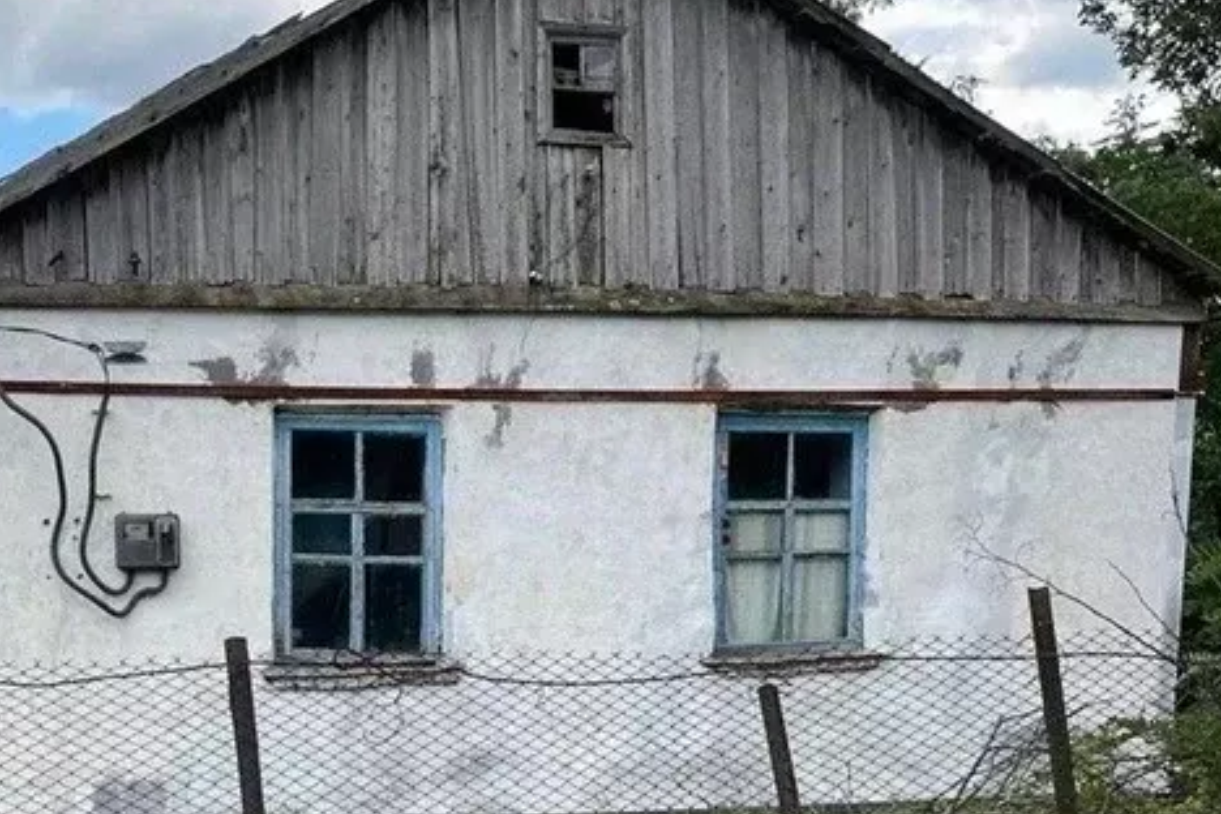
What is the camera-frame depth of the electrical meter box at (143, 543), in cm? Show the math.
Edges: (113, 543), (181, 543)
Real span parallel to the image plane ≈ 36.3 cm
Span in the image = 181 - 113 = 68 px
Focal length ≈ 1620 px
Distance from the camera = focal length · real span / span in the image = 1620 · 36.3 / 68 = 864.8 cm
